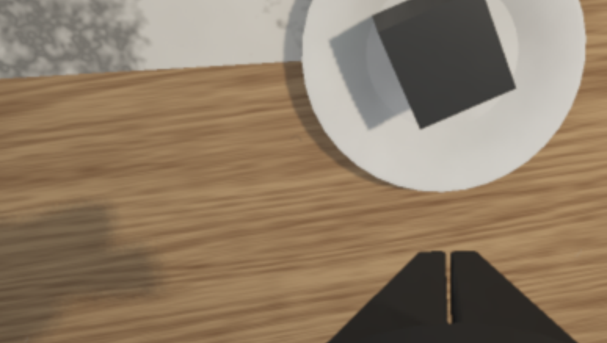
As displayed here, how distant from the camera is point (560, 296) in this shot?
0.41m

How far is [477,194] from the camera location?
0.38m

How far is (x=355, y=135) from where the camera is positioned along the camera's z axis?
35.2 cm

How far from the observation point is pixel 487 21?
0.28 m

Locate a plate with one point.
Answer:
(369, 82)

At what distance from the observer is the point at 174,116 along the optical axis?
37.0 cm

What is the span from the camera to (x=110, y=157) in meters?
0.38

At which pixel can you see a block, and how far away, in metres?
(444, 50), 0.289 metres

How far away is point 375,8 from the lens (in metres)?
0.34

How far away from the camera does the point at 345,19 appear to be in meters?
0.33
